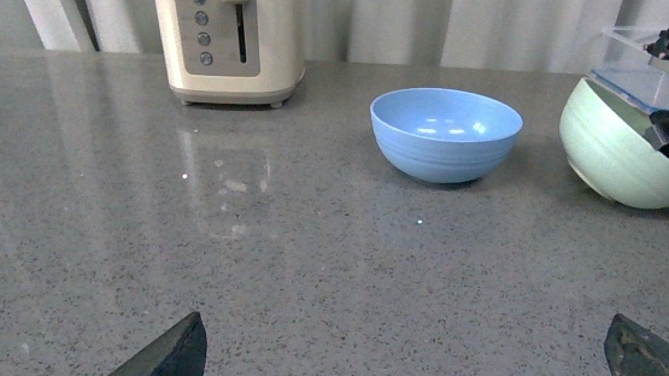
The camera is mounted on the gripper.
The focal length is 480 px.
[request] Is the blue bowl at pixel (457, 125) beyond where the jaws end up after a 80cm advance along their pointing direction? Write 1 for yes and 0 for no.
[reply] 0
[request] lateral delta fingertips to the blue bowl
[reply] Right by 9.3cm.
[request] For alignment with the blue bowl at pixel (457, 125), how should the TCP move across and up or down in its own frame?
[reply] Right by 9.3cm, down by 8.1cm.
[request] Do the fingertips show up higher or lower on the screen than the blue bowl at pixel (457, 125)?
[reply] Lower.
